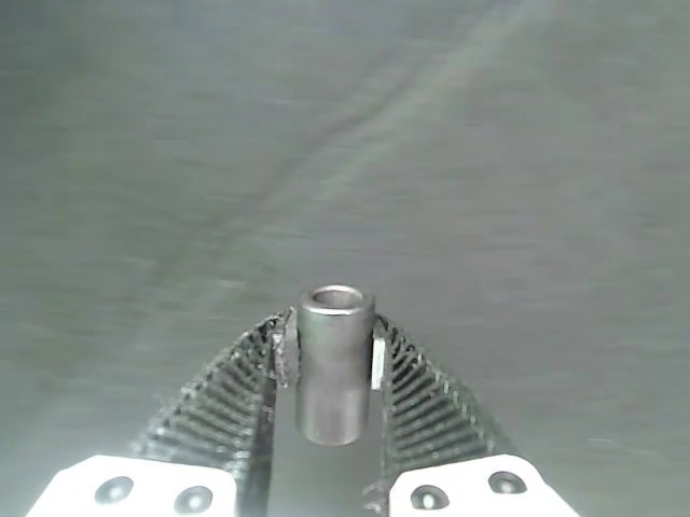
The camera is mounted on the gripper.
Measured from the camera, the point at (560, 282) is 184 millimeters away.
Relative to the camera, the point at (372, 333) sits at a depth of 127 millimeters.
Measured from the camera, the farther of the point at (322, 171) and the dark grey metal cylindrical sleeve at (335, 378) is the point at (322, 171).
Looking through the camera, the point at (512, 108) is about 167 millimeters away.
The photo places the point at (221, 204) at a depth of 179 millimeters.
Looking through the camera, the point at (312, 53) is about 163 millimeters away.
